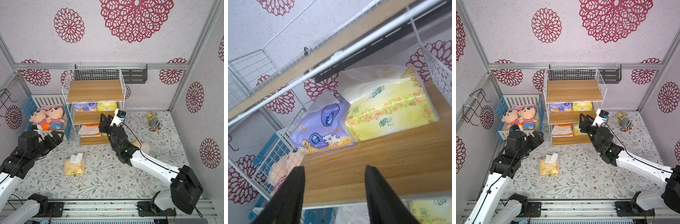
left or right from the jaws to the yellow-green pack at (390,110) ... Right.
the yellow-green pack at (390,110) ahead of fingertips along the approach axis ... 4 in.
